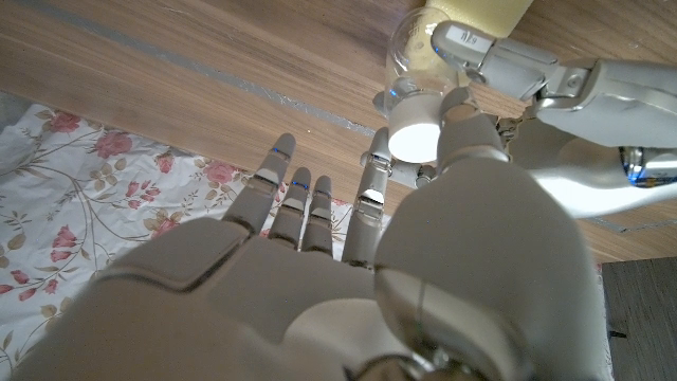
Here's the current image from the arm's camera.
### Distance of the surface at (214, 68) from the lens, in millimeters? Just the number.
303

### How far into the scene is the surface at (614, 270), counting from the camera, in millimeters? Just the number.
1453

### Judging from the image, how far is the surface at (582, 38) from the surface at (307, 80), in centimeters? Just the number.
27.2

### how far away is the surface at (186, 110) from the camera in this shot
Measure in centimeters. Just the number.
38.7

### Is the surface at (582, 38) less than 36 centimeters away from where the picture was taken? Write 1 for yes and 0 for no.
1

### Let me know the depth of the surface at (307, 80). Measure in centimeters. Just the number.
29.7

